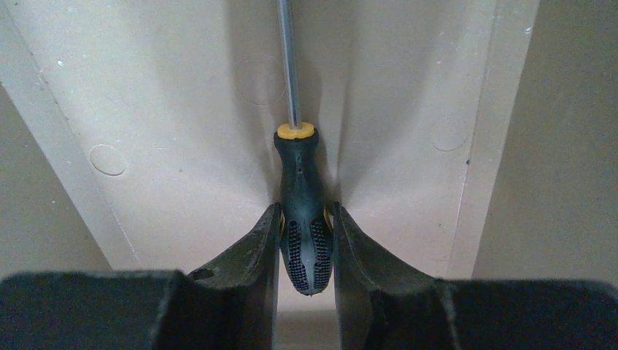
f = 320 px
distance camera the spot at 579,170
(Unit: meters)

~0.093 m.

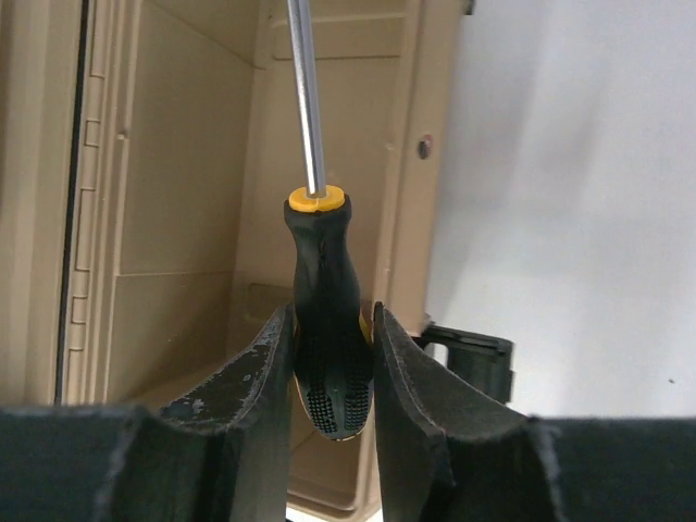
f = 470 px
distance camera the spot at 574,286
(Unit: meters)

~0.386 m.

